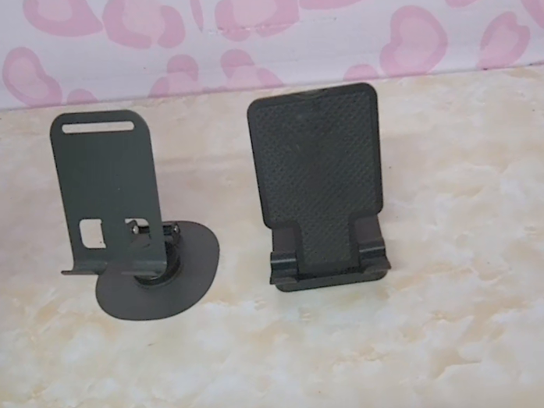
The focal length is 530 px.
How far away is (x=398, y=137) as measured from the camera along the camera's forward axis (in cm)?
40.9

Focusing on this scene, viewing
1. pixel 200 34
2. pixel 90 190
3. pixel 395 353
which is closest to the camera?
pixel 395 353

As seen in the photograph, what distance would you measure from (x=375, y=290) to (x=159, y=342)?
0.132 m

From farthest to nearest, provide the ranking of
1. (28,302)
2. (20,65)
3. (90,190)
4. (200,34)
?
1. (20,65)
2. (200,34)
3. (28,302)
4. (90,190)

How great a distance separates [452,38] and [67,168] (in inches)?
13.74

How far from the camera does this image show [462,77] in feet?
1.491

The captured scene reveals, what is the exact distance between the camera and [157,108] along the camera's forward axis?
50.0 centimetres

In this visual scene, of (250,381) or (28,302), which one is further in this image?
(28,302)

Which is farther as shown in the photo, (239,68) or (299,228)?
(239,68)

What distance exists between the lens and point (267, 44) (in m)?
0.506

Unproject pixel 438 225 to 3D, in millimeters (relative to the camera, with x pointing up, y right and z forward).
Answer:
(-14, 108, 338)

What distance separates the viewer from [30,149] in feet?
1.581

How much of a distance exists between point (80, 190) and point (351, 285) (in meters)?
0.164

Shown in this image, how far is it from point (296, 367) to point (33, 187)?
0.918 ft

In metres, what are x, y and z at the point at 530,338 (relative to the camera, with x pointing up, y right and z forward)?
(-0.067, 0.137, 0.268)

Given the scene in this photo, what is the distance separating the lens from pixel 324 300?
30.9 centimetres

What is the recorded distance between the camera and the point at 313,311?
30.3 centimetres

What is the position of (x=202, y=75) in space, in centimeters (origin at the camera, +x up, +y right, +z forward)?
(11.3, -6.7, 53.4)

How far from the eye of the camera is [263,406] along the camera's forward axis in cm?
26.5

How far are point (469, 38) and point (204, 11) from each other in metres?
0.235

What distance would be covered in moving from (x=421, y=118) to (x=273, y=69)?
0.161m

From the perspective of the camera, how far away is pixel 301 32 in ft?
1.627
